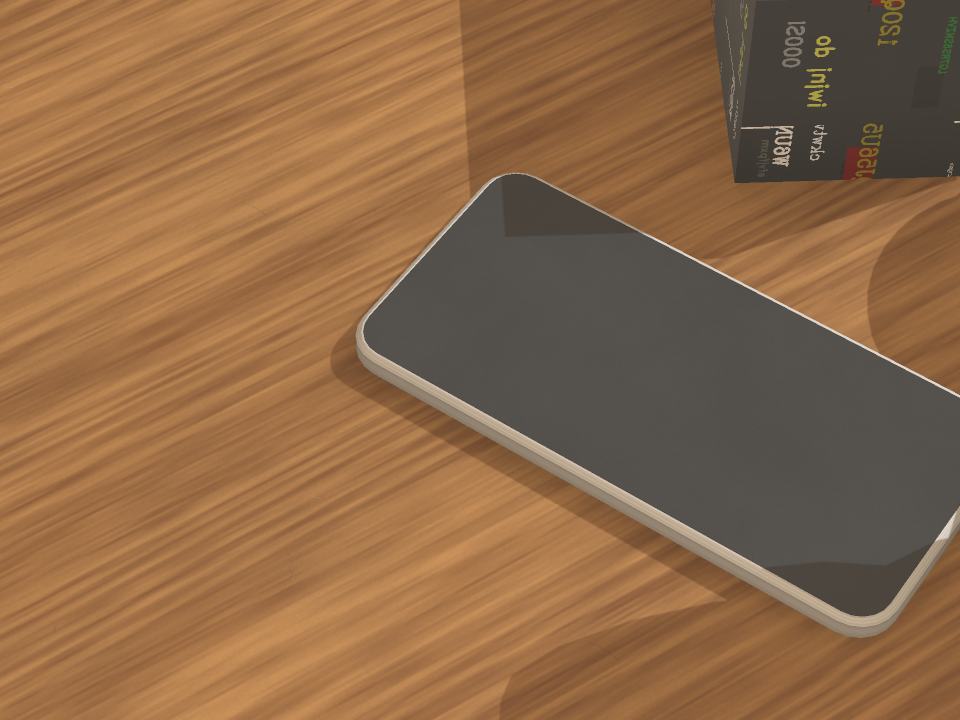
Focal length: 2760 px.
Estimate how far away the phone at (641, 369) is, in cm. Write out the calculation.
Real size: about 16.0 cm
Edge pixels: (425, 249), (949, 542)
Apparent size = sqrt((949 - 425)^2 + (542 - 249)^2) = 600 px
Depth = focal length * real size / apparent size = 2760 * 16.0 / 600 = 73.6 cm
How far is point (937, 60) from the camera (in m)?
0.728
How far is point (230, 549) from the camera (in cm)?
68.9
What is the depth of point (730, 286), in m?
0.731
